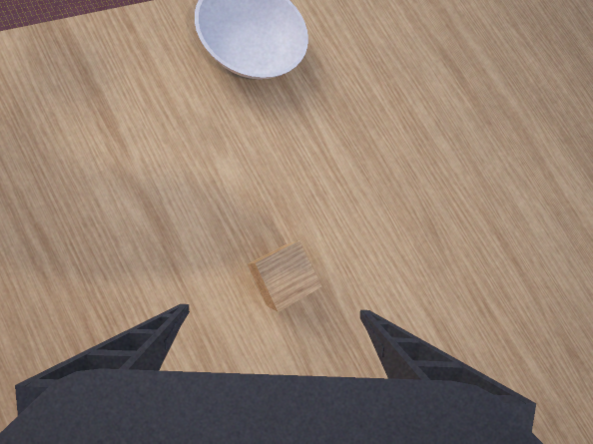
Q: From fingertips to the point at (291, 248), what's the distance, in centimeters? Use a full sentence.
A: The gap from the gripper tips to the point at (291, 248) is around 5.3 cm.
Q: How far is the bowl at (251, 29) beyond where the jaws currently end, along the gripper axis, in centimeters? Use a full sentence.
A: To be level with the bowl at (251, 29), the gripper must still advance 13.9 cm.
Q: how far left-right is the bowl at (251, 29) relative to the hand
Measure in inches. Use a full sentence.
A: The lateral offset of the bowl at (251, 29) from the gripper fingertips is 0.9 in to the left.
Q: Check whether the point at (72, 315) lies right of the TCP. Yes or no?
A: No
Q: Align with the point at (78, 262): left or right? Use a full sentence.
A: To grasp the point at (78, 262), the jaws have to slide left.
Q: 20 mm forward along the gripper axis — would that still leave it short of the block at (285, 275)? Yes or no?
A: Yes
